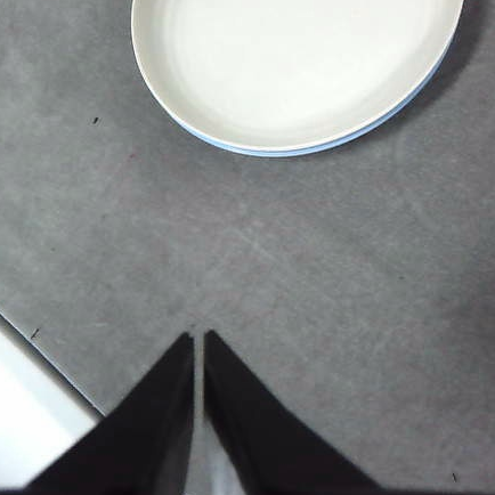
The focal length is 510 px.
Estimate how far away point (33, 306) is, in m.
0.36
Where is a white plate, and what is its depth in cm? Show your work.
Position in the image: (276, 55)
Opposite edges: (136, 54), (443, 54)
Span in pixels = 443 - 136 = 307 px
Actual span: about 18.7 cm
Depth = focal length * actual span / span in pixels = 510 * 18.7 / 307 = 31.1 cm
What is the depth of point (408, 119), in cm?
31.0
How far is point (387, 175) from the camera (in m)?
0.31
